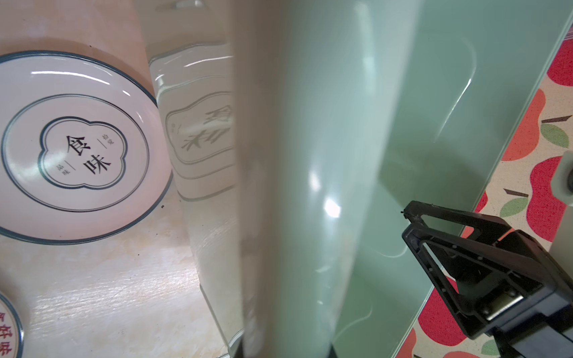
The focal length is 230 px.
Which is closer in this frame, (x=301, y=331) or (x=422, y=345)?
(x=301, y=331)

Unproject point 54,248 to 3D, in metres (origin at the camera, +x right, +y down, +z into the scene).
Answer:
(-0.243, 0.068, 0.235)

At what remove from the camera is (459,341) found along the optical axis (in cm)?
63.7

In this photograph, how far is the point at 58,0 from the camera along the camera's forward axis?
0.718ft

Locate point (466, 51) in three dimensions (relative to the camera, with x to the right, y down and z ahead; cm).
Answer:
(17.6, -11.7, 21.8)

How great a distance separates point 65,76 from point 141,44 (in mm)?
86

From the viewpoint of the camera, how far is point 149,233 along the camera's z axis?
11.54 inches

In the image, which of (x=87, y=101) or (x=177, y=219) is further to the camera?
(x=177, y=219)

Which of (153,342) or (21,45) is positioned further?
(153,342)

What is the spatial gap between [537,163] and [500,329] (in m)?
0.631

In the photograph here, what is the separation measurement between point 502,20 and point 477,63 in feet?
0.115

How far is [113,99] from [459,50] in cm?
36.6

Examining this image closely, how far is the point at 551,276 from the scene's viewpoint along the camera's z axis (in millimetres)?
155

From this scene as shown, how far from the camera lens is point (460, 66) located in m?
0.227

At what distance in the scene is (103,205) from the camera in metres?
0.256

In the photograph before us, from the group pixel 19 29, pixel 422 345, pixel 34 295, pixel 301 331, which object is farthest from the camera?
pixel 422 345

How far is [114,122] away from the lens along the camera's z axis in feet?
0.830

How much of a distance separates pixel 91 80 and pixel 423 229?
360mm

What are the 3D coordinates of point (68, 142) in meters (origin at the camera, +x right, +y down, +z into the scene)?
(-0.225, -0.036, 0.231)

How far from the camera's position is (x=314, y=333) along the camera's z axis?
0.078 meters

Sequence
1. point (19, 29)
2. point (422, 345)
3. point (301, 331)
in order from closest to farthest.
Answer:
point (301, 331) < point (19, 29) < point (422, 345)

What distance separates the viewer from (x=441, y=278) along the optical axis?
0.631ft

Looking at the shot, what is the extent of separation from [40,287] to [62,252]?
3.6cm
